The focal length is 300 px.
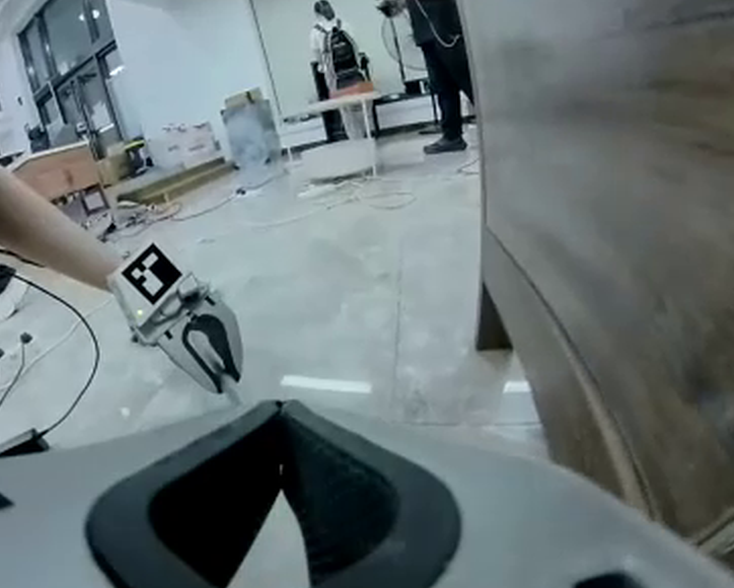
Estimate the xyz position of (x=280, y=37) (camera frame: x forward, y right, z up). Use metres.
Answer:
(3.219, -0.972, 3.507)

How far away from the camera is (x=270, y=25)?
311.3cm

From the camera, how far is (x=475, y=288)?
66.7 cm

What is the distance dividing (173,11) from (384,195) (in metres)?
4.797

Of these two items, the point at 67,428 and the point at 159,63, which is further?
the point at 159,63

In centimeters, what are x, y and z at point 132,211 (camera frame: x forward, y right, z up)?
(180.6, -175.0, 60.4)

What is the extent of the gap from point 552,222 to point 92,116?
24.748 ft

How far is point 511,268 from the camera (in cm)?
33.0

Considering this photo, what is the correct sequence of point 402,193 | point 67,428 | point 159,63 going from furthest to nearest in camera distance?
1. point 159,63
2. point 402,193
3. point 67,428

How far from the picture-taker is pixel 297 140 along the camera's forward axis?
390.1 cm

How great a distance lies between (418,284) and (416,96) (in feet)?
12.550

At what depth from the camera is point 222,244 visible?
1.107m

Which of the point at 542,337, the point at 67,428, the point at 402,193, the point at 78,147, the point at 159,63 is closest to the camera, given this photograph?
the point at 542,337

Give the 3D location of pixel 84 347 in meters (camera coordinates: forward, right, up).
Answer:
(0.580, -0.719, -0.170)

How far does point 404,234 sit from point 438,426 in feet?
2.143

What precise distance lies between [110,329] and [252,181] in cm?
201.8

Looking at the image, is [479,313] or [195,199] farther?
[195,199]

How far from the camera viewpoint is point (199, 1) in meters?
2.700

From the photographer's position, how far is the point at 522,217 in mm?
284

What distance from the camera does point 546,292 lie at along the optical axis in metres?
0.252

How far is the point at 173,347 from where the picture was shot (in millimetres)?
312

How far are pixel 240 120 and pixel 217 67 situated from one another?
1.157 meters

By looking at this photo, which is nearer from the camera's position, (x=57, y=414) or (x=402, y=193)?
(x=57, y=414)
